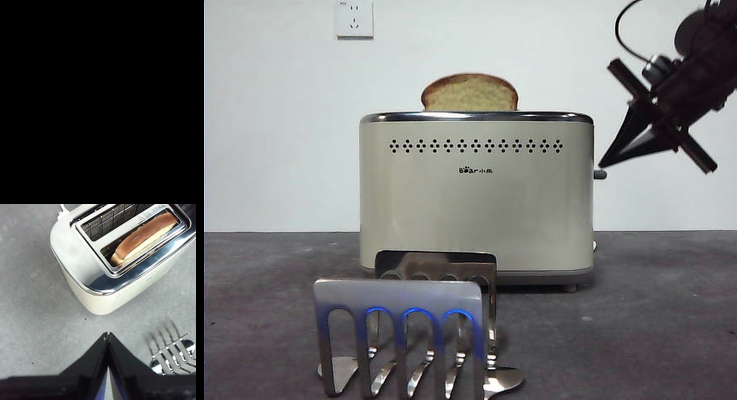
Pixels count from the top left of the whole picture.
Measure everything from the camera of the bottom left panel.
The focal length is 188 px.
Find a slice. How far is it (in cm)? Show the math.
Position in the image: (146, 240)
Opposite edges: (110, 259), (174, 216)
Apparent span = sqrt((174 - 110)**2 + (259 - 216)**2) = 77 px
Real span ~ 11.0 cm
Depth = focal length * real span / apparent span = 188 * 11.0 / 77 = 26.9 cm
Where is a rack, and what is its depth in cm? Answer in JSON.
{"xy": [175, 350], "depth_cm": 43.3}
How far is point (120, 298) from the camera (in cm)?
34.5
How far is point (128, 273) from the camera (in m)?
0.277
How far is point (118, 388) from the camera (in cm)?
8.5
